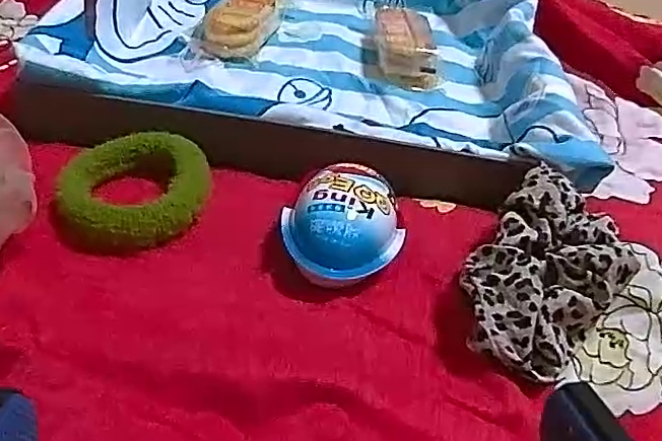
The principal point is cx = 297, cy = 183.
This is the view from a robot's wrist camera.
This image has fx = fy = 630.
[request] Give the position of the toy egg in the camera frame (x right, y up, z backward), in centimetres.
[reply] [1.9, -0.4, -24.9]
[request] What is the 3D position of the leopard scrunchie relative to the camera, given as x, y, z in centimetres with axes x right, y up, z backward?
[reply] [9.9, -2.9, -23.4]
